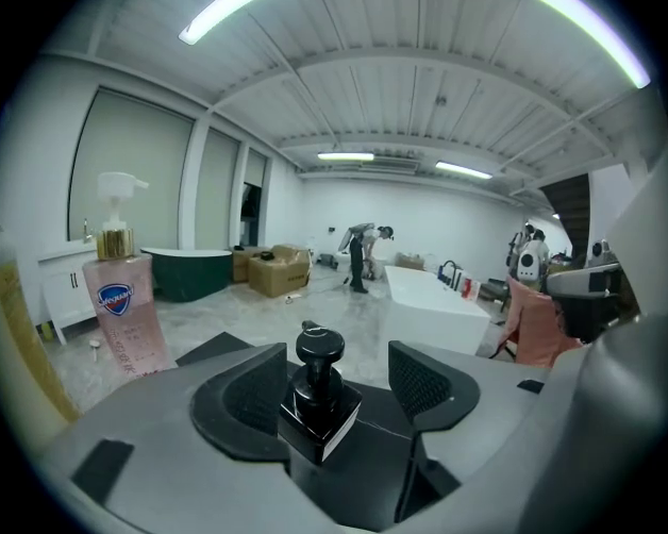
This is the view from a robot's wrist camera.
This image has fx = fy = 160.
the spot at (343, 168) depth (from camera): 3.91 metres
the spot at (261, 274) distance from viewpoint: 2.16 metres
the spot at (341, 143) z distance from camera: 2.60 metres
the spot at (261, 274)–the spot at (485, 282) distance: 5.34 metres
